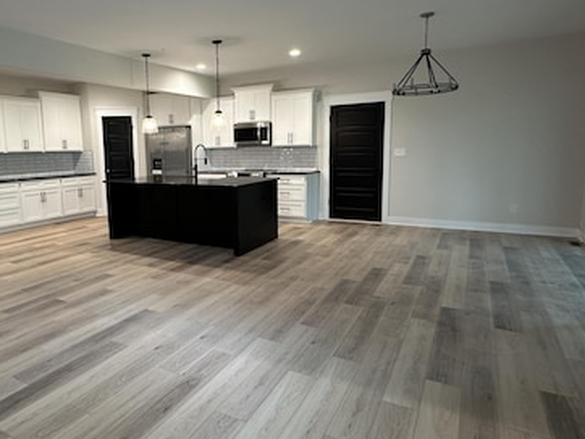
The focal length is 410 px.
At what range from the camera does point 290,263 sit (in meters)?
4.75

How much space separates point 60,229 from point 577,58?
7928mm

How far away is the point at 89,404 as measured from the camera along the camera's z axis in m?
2.04

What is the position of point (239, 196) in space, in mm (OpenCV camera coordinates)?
(-684, -290, 4868)

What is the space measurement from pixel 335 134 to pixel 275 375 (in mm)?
5570

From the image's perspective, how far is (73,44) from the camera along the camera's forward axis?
5.00m

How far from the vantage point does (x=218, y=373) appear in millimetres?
2433

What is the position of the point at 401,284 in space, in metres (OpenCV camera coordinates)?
(0.97, 0.61, 4.21)

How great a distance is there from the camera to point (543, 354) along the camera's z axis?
9.79 feet

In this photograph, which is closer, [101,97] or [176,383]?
[176,383]

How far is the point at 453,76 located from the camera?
21.8 feet

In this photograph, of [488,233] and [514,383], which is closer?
[514,383]

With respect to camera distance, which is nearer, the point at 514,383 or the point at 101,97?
the point at 514,383

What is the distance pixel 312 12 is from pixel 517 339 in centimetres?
348

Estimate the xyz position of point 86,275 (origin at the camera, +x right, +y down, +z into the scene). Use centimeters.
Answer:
(-222, 60, 402)

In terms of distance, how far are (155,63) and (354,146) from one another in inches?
145

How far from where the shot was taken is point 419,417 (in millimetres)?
2227

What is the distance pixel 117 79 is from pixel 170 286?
377cm

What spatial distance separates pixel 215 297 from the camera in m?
3.60

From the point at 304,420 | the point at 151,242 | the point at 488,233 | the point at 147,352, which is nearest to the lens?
the point at 304,420

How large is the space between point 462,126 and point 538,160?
1.07m

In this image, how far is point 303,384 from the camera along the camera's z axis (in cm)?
240

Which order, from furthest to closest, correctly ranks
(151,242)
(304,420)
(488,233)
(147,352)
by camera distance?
(488,233) → (151,242) → (147,352) → (304,420)
